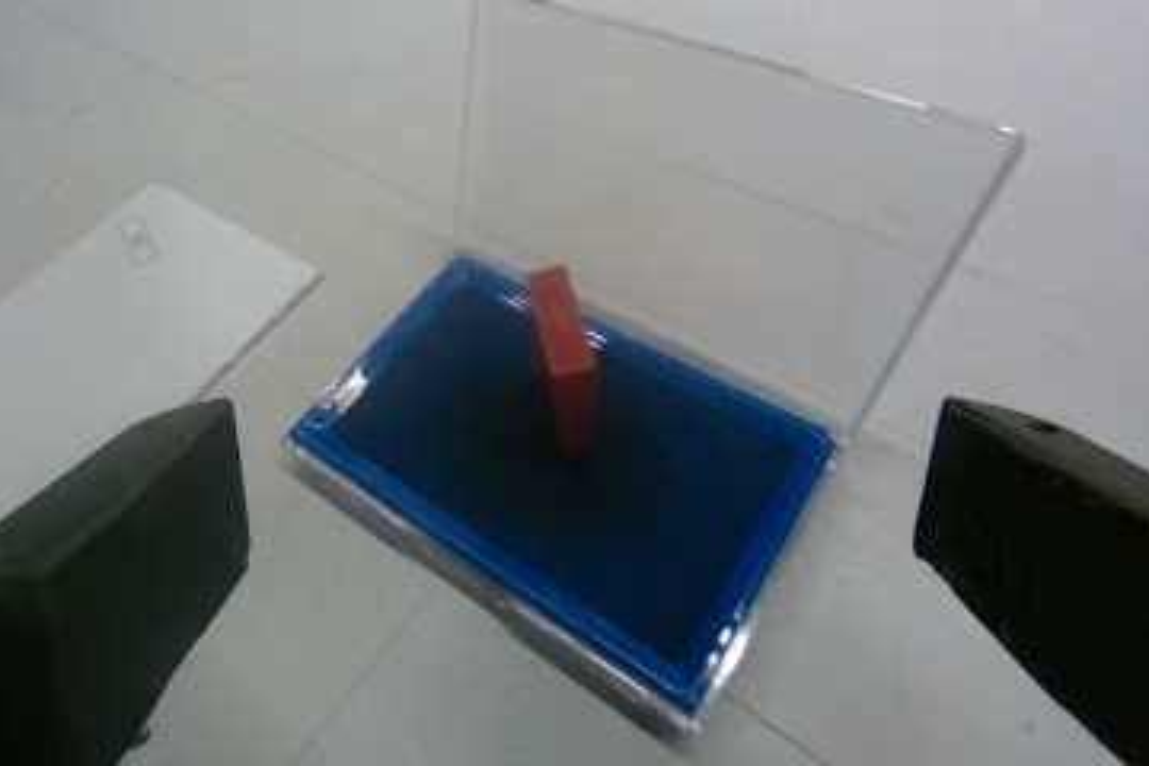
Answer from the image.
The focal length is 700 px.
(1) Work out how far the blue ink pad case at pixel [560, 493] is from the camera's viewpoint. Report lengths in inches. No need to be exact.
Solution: ~7 inches
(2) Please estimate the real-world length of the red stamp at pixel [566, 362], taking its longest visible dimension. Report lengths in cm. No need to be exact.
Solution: ~5 centimetres
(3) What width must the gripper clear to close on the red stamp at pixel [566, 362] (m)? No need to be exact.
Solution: ~0.01 metres
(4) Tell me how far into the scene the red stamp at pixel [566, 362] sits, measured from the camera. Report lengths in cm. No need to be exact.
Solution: ~16 centimetres
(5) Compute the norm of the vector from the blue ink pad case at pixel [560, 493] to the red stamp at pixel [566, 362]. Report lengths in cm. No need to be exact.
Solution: ~4 centimetres
